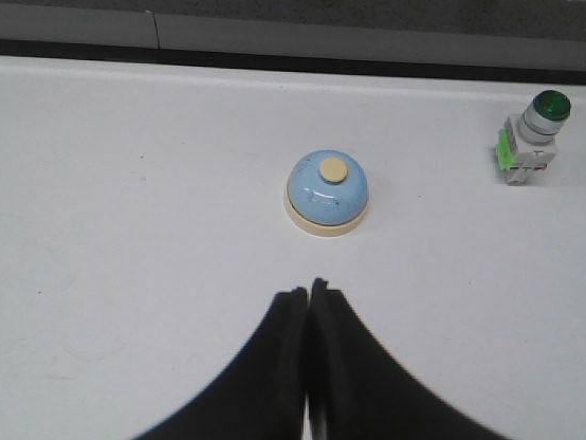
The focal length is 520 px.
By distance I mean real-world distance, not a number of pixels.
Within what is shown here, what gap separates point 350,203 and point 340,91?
13.3 cm

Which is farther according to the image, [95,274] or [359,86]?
[359,86]

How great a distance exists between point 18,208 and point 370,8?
0.293m

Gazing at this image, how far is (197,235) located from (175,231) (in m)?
0.016

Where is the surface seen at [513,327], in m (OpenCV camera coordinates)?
(0.151, 0.074, 0.357)

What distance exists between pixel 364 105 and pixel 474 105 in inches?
3.90

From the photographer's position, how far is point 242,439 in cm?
6.4

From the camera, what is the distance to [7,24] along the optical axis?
41.8cm

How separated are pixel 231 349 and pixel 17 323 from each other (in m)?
0.133

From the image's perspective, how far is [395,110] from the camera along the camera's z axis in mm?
443

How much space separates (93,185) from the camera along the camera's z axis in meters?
0.384

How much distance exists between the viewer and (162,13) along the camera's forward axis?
39.3 centimetres

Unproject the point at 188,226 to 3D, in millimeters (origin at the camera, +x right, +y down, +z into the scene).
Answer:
(-74, 5, 374)

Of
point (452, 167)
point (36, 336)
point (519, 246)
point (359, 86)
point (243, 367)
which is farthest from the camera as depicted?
point (359, 86)

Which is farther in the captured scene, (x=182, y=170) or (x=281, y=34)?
(x=281, y=34)

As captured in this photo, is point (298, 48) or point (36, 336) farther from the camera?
point (298, 48)

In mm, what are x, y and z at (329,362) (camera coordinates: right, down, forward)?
(6, 23, 86)

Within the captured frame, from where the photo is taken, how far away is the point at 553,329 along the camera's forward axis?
1.174 feet

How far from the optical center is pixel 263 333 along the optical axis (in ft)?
0.326

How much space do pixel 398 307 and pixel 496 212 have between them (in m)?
0.117

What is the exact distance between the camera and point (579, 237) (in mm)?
395

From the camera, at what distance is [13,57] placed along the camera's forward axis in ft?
1.427

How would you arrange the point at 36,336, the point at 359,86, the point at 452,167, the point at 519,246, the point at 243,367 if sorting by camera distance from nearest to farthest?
the point at 243,367 → the point at 36,336 → the point at 519,246 → the point at 452,167 → the point at 359,86
